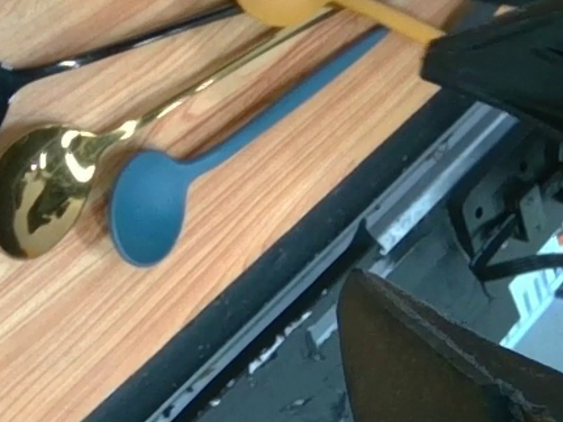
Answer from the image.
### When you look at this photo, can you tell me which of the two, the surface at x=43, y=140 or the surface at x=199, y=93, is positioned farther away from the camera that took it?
Farther: the surface at x=199, y=93

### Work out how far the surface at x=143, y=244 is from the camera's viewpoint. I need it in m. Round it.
Roughly 0.31 metres from the viewpoint.

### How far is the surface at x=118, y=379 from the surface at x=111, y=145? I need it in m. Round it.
About 0.09 metres apart.

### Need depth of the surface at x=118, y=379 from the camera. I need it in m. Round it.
Looks like 0.33 metres.

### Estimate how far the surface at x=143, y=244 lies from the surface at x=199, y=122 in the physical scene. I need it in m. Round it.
Straight line: 0.06 metres.

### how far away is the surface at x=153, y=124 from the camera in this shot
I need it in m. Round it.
Roughly 0.31 metres.

